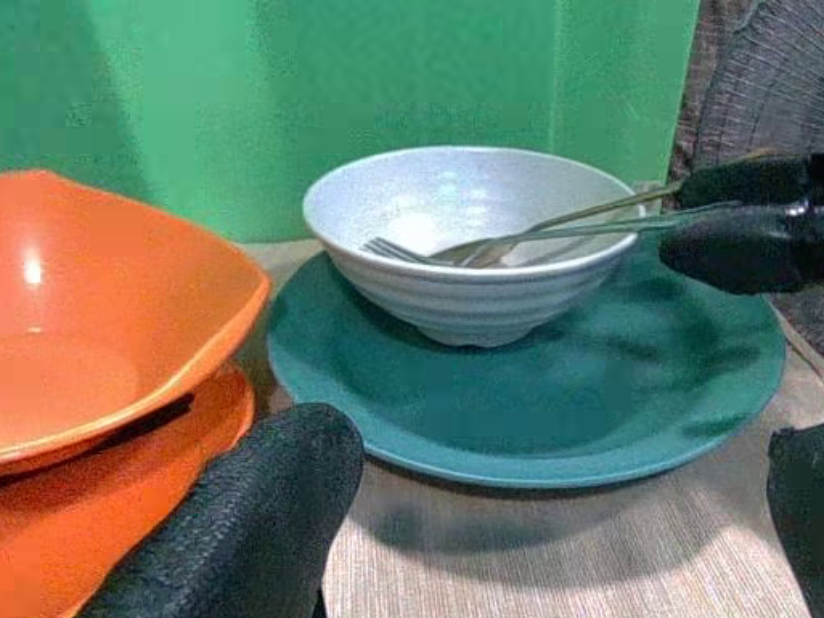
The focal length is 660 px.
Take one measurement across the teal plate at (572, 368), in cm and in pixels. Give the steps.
Actual size ≈ 19.4 cm
Opposite edges: (277, 374), (783, 364)
Size in pixels = √((783 − 277)² + (374 − 364)²) = 506 px
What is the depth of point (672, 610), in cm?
20.3
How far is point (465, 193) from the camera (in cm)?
35.4
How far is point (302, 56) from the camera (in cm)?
34.7
